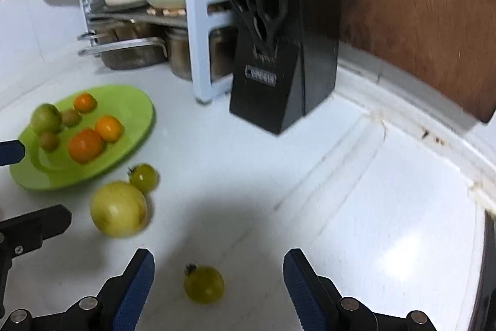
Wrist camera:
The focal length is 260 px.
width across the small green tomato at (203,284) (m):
0.030
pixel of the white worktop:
(361,189)
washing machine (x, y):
no washing machine in this image
